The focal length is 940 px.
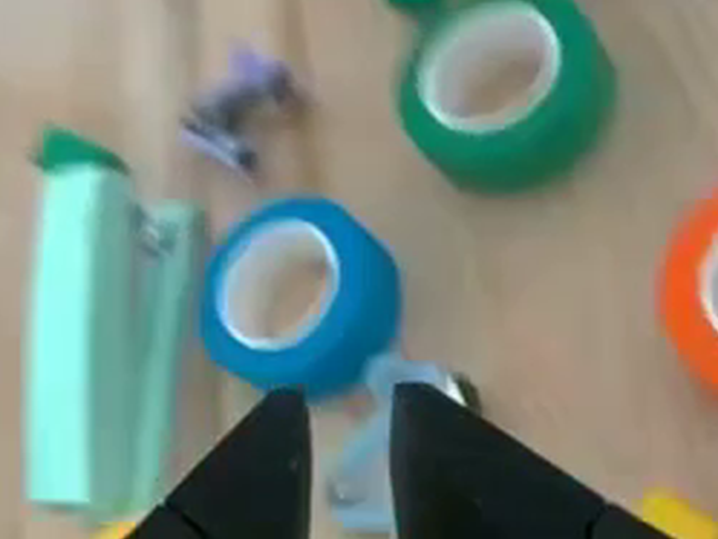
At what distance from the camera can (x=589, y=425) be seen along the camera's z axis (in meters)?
0.249

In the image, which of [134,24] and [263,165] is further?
[134,24]

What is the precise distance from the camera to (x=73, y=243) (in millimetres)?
303

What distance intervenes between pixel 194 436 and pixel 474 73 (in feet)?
0.480

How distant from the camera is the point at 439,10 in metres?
0.332

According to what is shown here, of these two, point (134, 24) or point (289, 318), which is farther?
point (134, 24)

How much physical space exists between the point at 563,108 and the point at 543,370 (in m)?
0.074

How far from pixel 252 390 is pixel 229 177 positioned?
9.0 cm

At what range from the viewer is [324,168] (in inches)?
12.91

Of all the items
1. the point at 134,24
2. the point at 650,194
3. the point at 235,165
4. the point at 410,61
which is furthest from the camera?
the point at 134,24

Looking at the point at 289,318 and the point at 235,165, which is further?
the point at 235,165

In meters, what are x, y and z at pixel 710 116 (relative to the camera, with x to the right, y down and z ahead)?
(0.096, -0.042, 0.269)

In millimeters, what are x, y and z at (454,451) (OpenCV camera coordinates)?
(8, 17, 87)

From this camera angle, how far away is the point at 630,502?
23.7 cm

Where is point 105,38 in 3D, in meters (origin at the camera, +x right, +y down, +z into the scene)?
(-0.121, -0.109, 0.429)

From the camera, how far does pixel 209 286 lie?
299 millimetres

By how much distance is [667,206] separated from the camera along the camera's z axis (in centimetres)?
26.4

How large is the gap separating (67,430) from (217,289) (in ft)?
0.215

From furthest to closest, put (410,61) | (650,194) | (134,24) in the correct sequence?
1. (134,24)
2. (410,61)
3. (650,194)

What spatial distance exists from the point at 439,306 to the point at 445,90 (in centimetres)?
6.6

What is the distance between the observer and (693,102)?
0.272 m

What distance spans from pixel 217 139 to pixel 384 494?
0.152m

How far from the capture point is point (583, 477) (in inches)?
9.63
